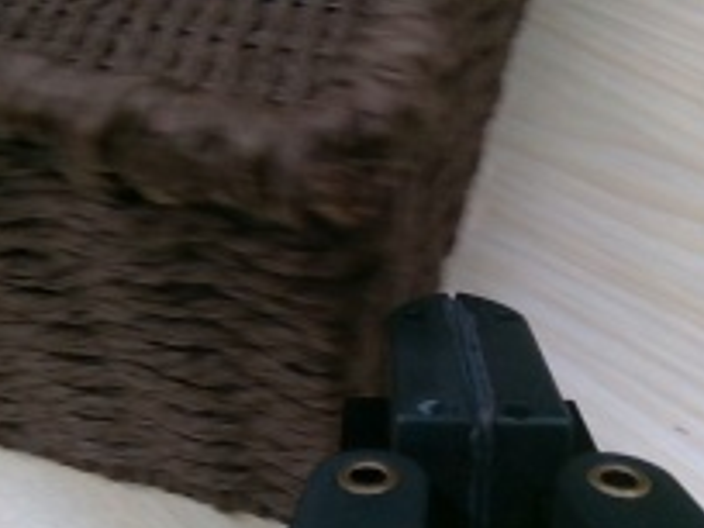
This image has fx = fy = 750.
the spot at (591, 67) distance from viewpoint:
10.7 inches
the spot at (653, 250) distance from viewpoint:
8.6 inches
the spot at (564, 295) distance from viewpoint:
8.2 inches
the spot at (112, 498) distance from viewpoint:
6.9 inches
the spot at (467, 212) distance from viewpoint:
9.0 inches
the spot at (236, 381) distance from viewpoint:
5.3 inches
